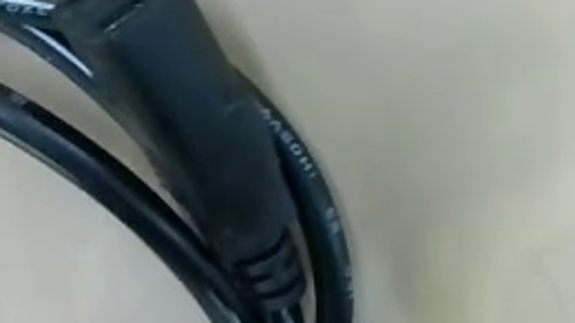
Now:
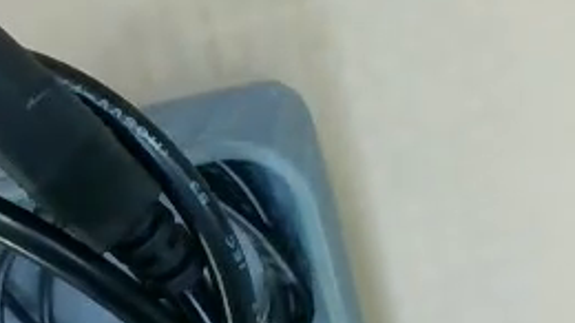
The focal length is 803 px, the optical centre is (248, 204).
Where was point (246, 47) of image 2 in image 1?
out of view
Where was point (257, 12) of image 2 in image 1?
out of view
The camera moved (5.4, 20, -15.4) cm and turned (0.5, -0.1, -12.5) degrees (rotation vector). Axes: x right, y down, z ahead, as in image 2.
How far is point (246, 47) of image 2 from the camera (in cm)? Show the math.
In image 1: out of view, so can't triangulate
Estimated depth ≈ 34.4 cm
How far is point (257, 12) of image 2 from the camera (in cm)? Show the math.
In image 1: out of view, so can't triangulate
Estimated depth ≈ 33.8 cm
